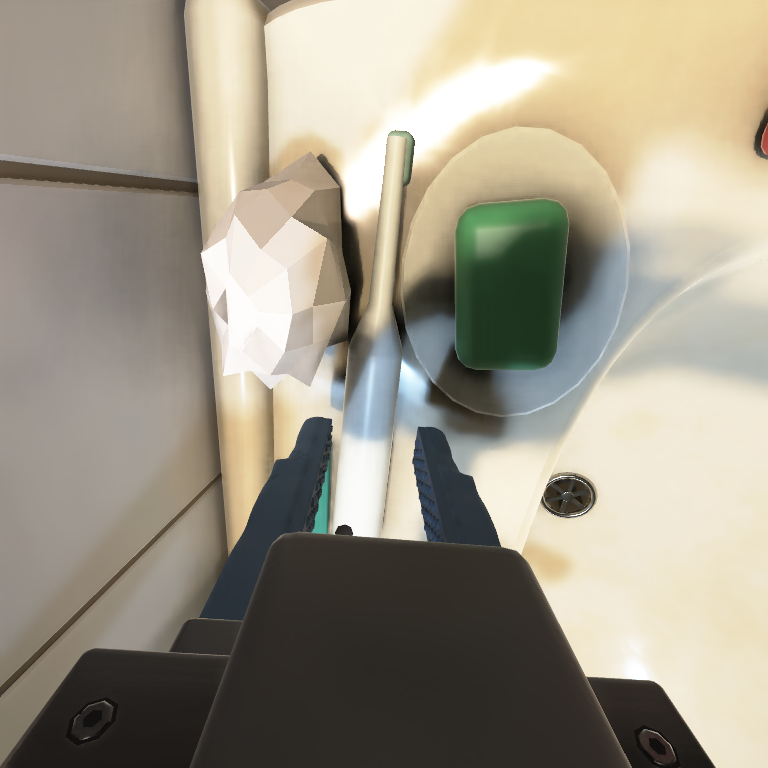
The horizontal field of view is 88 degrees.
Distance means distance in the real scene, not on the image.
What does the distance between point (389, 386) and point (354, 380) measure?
0.01m

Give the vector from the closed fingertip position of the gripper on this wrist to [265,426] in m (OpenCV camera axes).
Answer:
(-0.059, -0.001, 0.045)

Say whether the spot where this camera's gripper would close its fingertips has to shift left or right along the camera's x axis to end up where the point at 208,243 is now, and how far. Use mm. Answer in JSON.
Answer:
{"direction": "left", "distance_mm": 48}

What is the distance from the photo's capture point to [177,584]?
0.692 ft

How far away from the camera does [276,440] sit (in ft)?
0.73

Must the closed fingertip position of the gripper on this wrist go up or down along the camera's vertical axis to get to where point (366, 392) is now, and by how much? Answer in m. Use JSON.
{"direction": "up", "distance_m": 0.020}

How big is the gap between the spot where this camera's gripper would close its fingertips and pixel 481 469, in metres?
0.07

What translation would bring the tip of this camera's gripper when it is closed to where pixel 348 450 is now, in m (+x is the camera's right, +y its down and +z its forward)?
(-0.012, 0.007, 0.019)

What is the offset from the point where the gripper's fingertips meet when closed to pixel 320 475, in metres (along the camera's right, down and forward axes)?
(-0.016, 0.006, -0.040)

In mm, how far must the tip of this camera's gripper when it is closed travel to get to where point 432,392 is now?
43

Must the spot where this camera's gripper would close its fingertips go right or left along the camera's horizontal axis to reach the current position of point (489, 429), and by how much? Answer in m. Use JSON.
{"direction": "right", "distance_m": 0.056}

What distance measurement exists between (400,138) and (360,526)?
0.17 metres

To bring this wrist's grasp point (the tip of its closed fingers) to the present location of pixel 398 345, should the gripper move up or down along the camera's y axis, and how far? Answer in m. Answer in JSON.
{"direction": "up", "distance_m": 0.040}

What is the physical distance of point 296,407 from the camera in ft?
0.70

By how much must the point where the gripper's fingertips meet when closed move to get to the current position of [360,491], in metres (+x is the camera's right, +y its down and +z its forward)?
(-0.007, 0.028, 0.025)

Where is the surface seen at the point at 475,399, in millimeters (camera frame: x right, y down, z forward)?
(40, 7, 176)

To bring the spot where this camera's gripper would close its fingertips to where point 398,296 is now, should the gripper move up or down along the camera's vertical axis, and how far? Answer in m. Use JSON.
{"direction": "up", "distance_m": 0.063}

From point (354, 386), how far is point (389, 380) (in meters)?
0.01

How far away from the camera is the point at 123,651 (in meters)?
0.05

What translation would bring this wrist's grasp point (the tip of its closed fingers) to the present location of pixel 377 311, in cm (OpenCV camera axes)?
(0.2, -5.3, -0.4)
